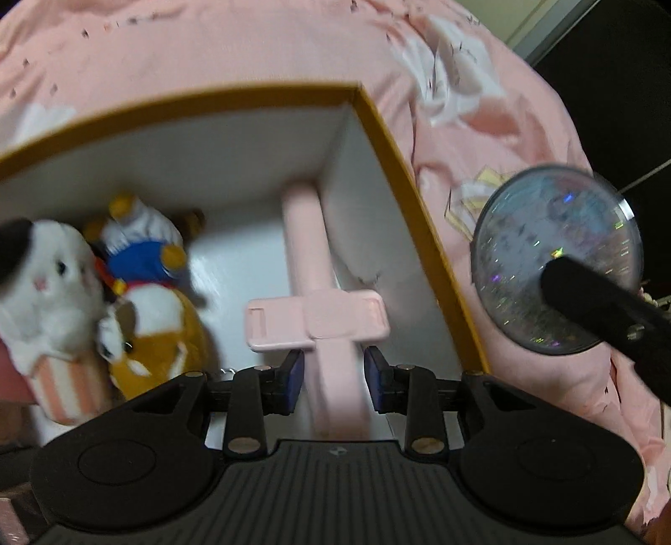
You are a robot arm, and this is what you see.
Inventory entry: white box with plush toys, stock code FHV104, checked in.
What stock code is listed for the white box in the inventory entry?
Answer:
The listed stock code is FHV104.
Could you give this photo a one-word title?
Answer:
Toybox
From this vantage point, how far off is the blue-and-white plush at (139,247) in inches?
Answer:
5.6 in
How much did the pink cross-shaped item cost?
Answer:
Can't tell from the photo.
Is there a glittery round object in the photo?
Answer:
Yes, there is.
